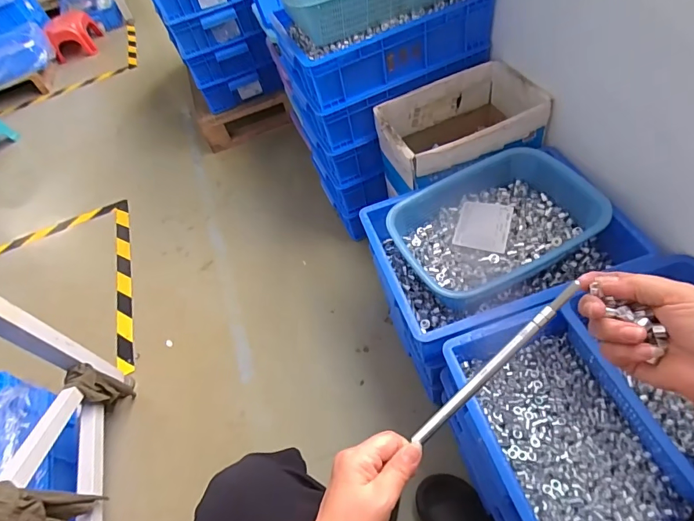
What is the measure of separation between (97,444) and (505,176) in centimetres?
97.6

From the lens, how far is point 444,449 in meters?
0.795

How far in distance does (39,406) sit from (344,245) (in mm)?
781

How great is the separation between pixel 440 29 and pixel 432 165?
29.5cm

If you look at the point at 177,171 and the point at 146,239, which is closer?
the point at 146,239

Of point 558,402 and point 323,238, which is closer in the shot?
point 558,402

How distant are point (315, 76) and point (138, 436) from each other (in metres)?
0.855

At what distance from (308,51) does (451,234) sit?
1.536 feet

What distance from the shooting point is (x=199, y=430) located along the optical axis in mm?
895

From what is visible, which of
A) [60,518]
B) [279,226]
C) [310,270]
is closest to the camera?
[60,518]

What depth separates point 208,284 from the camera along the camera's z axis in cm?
114.4

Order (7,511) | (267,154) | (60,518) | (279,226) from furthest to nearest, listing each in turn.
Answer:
(267,154) > (279,226) > (60,518) > (7,511)

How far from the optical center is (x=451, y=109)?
0.938 m

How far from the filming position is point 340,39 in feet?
2.623

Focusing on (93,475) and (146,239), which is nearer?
(93,475)

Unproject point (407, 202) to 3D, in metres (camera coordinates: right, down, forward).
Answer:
(0.115, -0.109, 0.781)

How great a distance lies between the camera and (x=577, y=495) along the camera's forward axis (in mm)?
531

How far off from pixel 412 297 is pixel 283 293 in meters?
0.453

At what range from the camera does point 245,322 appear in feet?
3.469

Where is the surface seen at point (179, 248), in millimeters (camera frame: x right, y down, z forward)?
(-515, -38, 1268)

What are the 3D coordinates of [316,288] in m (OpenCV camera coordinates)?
(-0.082, 0.074, 1.102)

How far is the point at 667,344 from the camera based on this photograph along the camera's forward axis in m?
0.324

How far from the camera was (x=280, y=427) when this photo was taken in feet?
2.949
